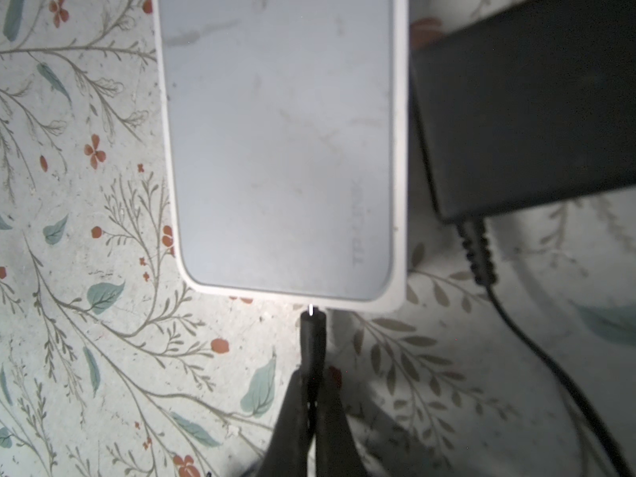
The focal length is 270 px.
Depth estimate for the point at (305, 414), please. 7.4 cm
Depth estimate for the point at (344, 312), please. 9.1 cm
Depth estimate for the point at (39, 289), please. 15.3 cm
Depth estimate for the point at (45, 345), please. 15.9 cm
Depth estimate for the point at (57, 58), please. 12.3 cm
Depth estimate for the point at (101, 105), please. 11.7 cm
